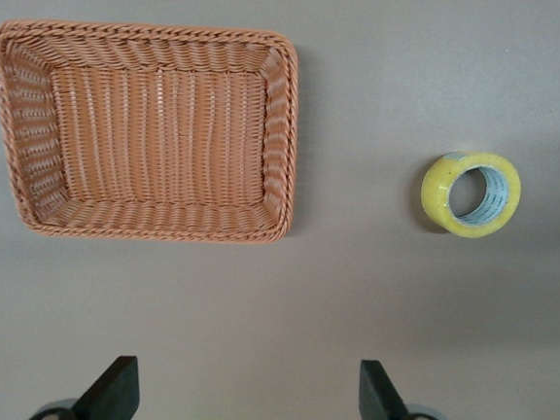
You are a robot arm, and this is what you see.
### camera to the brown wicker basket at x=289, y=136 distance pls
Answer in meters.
Estimated at 0.442 meters.

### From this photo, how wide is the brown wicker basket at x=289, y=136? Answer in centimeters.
I'd put it at 34.6 centimeters.

